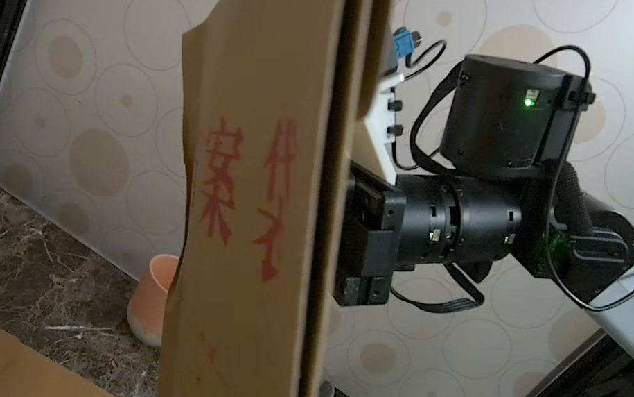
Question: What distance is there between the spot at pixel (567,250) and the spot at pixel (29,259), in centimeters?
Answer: 63.6 centimeters

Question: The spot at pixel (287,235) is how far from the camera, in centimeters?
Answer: 7.6 centimeters

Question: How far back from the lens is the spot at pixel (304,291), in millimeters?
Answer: 71 millimeters

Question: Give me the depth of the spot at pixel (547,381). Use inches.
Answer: 30.4 inches

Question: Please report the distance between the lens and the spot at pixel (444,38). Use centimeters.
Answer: 66.2 centimeters

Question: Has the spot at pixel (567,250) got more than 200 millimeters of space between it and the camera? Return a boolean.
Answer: true

